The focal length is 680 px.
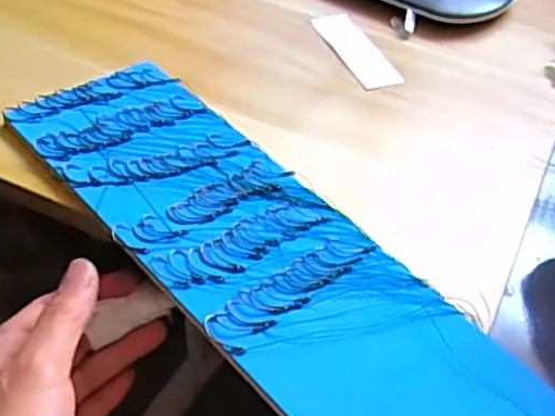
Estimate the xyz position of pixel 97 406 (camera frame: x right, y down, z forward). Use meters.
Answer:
(-0.096, 0.106, 0.370)

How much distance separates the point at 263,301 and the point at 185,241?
0.053 m

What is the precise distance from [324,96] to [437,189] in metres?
0.104

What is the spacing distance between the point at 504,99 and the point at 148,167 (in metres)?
0.250

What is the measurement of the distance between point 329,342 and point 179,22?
0.300 m

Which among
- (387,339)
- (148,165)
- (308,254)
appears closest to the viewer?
(387,339)

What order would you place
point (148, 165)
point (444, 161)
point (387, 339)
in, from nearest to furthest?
1. point (387, 339)
2. point (148, 165)
3. point (444, 161)

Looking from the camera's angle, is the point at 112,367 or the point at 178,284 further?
the point at 112,367

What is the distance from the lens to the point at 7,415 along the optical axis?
0.902 ft

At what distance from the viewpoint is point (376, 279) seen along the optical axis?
0.332 metres

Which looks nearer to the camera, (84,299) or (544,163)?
(84,299)

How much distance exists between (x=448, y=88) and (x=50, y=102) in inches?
10.28

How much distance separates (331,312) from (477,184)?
0.485 ft

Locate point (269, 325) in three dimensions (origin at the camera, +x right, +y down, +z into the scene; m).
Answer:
(-0.003, 0.054, 0.311)

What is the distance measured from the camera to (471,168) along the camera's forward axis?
420mm

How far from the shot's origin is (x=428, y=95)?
46.6cm

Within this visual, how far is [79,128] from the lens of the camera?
0.400 m

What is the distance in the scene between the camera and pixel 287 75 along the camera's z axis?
468mm

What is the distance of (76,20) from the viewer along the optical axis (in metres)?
0.501

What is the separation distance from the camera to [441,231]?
0.390 metres

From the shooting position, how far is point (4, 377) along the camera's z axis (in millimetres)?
287

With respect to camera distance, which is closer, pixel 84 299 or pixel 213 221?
pixel 84 299

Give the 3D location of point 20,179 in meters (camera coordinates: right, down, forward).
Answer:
(-0.139, -0.015, 0.380)
